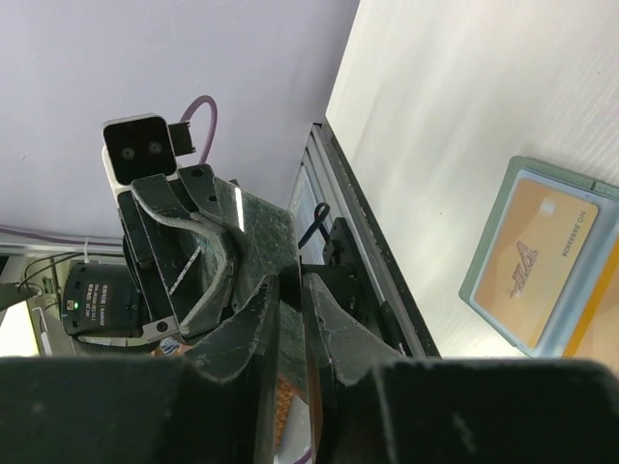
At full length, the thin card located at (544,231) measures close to 85 mm.
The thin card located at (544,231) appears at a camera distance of 231 mm.
